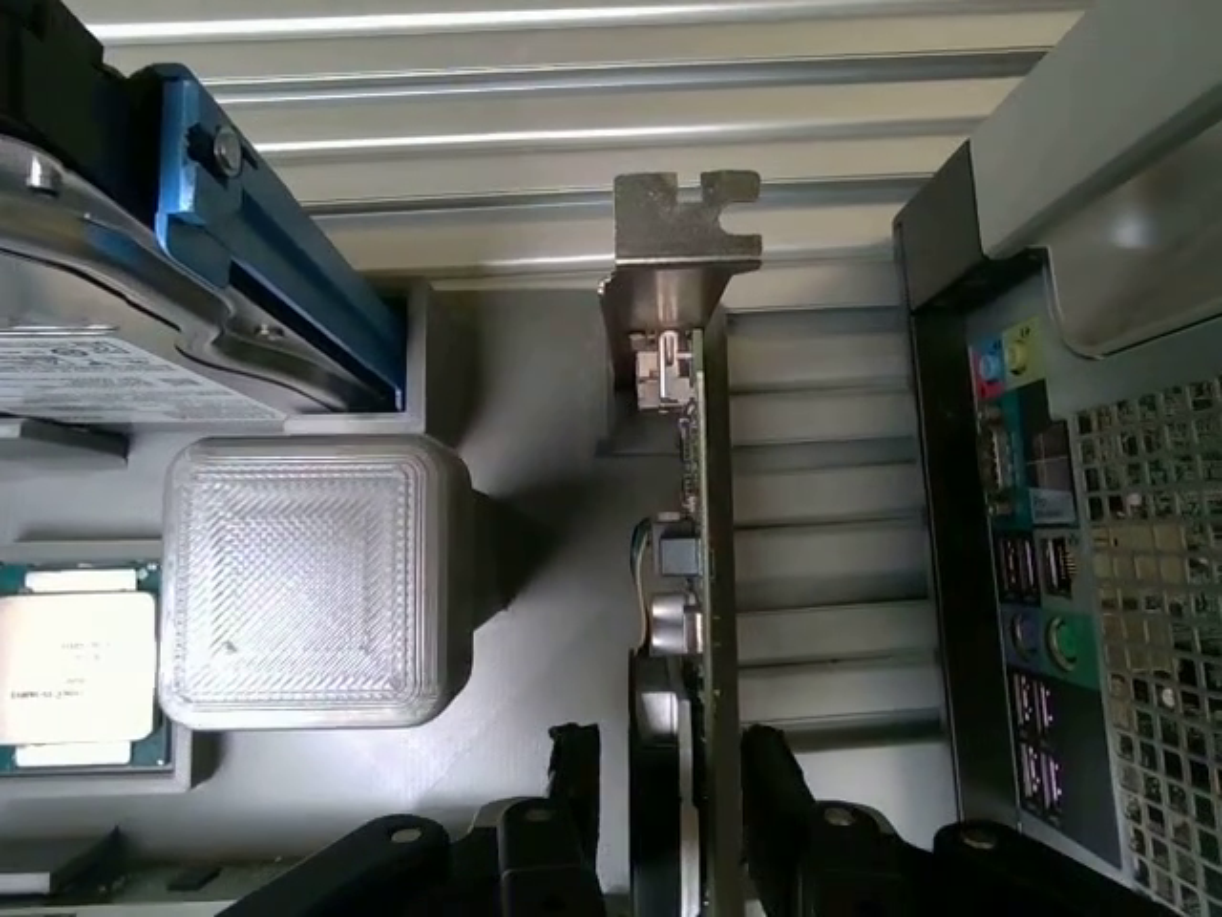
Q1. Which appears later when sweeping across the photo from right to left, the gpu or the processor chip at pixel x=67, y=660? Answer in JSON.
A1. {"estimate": "the processor chip"}

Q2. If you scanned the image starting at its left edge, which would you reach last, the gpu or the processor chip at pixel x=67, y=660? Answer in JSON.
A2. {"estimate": "the gpu"}

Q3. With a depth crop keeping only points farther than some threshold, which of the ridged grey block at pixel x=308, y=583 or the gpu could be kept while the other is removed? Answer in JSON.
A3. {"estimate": "the gpu"}

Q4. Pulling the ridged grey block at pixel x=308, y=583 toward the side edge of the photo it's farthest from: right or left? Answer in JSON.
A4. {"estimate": "right"}

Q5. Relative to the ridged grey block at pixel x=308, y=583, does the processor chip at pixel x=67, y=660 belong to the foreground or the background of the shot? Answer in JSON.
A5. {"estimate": "the background"}

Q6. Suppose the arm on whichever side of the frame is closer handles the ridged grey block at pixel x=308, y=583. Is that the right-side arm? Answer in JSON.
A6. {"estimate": "no"}

